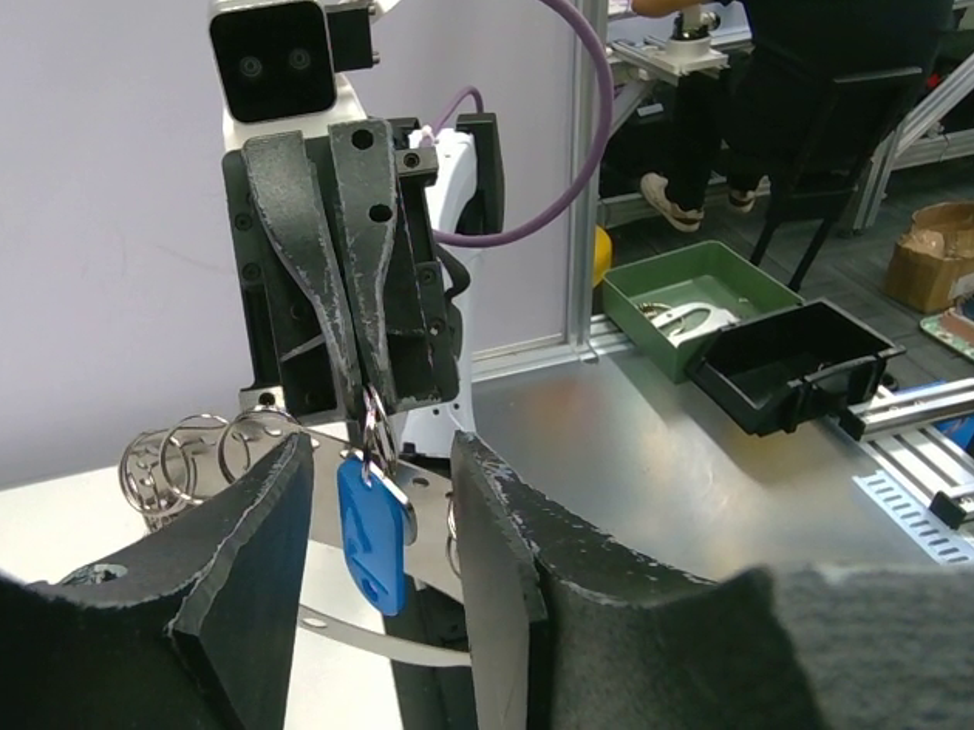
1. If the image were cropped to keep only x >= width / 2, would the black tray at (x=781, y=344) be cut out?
no
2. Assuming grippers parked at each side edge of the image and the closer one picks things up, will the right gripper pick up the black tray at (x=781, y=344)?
yes
